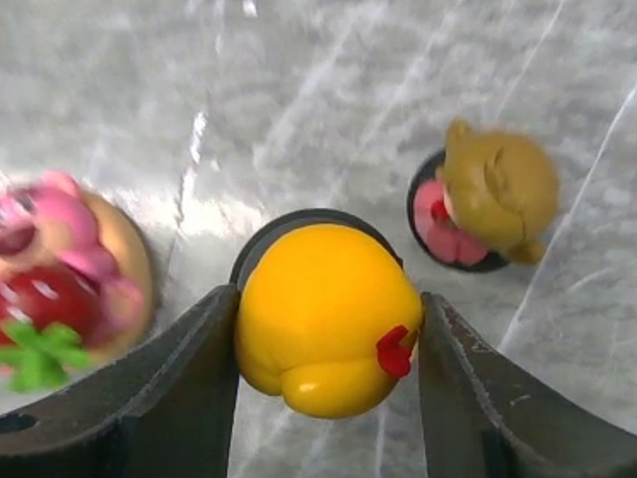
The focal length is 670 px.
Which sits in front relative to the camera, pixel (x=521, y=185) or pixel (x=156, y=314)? pixel (x=521, y=185)
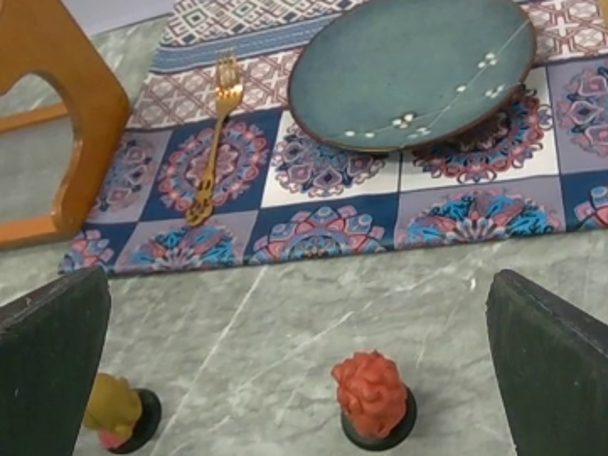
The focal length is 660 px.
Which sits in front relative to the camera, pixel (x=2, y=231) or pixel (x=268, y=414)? pixel (x=268, y=414)
